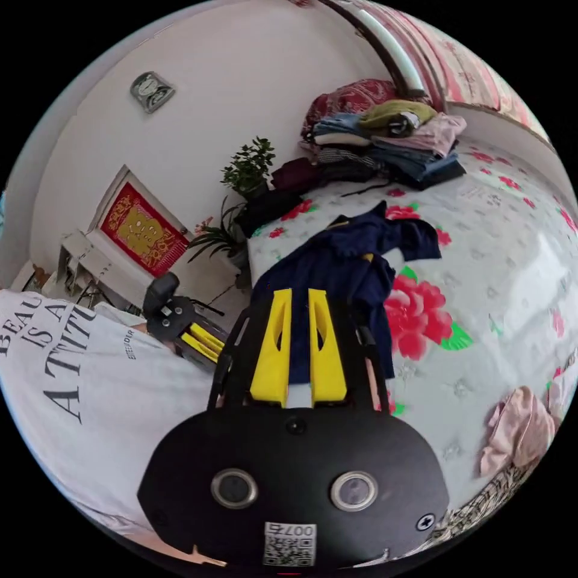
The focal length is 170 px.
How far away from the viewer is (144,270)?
1695 millimetres

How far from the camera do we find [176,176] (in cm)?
110.0

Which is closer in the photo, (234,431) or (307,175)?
(234,431)

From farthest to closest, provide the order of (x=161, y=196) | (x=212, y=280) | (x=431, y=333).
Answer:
1. (x=212, y=280)
2. (x=161, y=196)
3. (x=431, y=333)

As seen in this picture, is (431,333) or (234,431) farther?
(431,333)

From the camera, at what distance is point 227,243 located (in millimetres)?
1524

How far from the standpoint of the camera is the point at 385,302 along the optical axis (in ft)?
1.157

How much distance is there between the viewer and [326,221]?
0.661 meters

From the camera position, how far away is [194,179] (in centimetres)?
117.6

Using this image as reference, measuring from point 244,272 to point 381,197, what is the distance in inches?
52.71

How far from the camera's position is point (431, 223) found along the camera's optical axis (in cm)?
40.0

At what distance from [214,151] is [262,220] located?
997 millimetres

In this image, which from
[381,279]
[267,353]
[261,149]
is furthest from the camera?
[261,149]

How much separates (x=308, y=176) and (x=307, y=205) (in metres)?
0.195

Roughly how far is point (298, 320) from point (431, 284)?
340mm

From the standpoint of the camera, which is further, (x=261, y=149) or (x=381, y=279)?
(x=261, y=149)

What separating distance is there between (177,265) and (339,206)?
79.92 inches

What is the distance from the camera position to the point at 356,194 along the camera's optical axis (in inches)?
27.15

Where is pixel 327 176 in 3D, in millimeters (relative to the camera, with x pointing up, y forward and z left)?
(677, 819, -216)

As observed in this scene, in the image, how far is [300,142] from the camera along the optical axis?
1163 mm

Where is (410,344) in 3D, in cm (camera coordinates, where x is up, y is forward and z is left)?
(-9.6, 27.5, -23.5)

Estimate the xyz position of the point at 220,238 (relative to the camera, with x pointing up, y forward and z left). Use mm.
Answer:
(524, 1458, 646)

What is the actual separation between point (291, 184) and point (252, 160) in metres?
0.404
